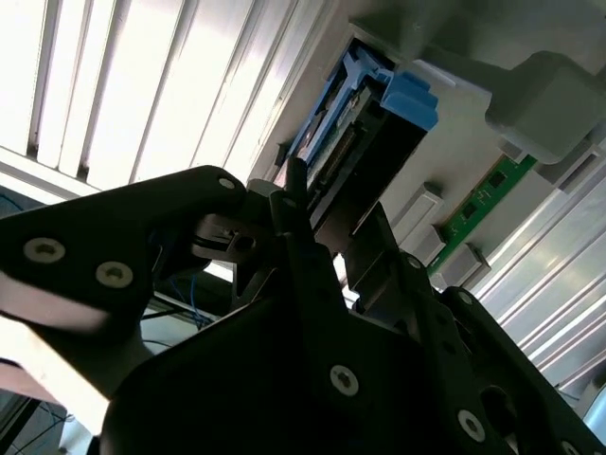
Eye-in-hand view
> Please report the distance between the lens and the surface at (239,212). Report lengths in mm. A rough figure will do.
approximately 109 mm
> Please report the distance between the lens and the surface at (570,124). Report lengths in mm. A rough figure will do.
approximately 123 mm
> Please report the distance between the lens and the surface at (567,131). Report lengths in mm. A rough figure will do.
approximately 124 mm
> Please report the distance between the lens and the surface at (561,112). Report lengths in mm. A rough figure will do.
approximately 121 mm
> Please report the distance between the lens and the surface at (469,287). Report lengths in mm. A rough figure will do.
approximately 303 mm
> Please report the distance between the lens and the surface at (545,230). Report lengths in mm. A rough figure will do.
approximately 307 mm
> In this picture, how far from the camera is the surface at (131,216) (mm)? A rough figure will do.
approximately 81 mm
